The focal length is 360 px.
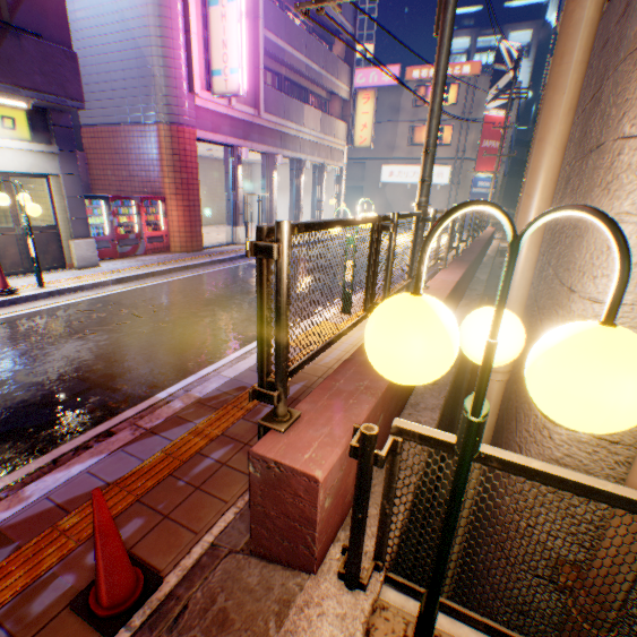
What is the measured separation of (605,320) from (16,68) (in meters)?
11.6

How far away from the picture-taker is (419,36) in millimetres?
54388

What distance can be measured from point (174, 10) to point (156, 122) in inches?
135

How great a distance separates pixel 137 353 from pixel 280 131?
16.0m

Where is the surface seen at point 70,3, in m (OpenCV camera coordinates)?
(-8.92, -11.29, 13.48)

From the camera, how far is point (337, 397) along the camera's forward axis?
2.76 m

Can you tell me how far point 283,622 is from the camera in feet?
6.40

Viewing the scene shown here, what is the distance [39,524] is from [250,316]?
582 centimetres

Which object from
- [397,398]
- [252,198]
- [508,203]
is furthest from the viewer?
[508,203]

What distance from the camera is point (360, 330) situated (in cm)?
709

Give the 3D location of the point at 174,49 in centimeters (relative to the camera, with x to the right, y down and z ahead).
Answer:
(-486, -906, 1259)

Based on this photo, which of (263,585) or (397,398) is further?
(397,398)

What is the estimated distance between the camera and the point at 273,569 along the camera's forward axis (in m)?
2.30

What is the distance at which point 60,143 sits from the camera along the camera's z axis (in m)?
9.94

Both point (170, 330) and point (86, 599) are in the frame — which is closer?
point (86, 599)

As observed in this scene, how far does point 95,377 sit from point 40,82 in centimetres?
775

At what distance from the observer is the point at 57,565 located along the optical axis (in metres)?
2.42

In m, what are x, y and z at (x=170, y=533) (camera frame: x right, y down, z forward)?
(-1.13, 1.64, 2.69)

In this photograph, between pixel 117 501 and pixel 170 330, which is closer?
pixel 117 501

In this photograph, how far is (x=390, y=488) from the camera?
6.73 ft

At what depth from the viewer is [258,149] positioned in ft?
57.0

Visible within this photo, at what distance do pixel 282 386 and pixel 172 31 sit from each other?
14922 mm

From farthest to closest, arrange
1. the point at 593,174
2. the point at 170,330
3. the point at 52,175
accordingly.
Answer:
the point at 52,175, the point at 170,330, the point at 593,174
